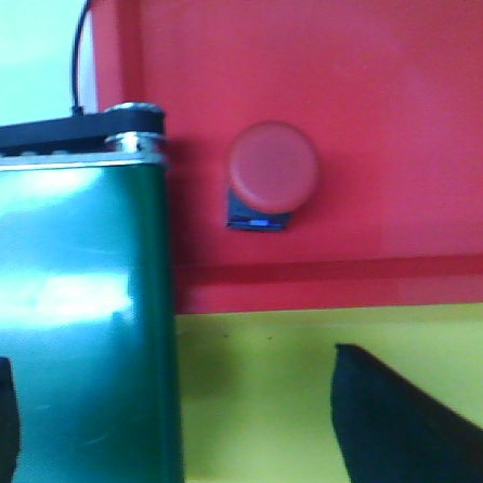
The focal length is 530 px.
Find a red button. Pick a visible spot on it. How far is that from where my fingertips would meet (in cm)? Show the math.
Where the fingertips would meet: at (182, 393), depth ≈ 11.7 cm
Red button: at (274, 167), depth ≈ 21.4 cm
Forward = object depth − fingertip depth = 21.4 − 11.7 = 9.7 cm
Right of the fingertips ≈ 3.9 cm
Down from the fingertips ≈ -6.4 cm
Straight-line distance = √(forward² + right² + down²) = √(9.7² + 3.9² + (-6.4)²) = 12.3 cm
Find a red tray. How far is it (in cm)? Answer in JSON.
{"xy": [402, 91], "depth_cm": 29.6}
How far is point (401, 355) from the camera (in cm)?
28.5
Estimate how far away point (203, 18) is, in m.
0.300
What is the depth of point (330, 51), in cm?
29.8
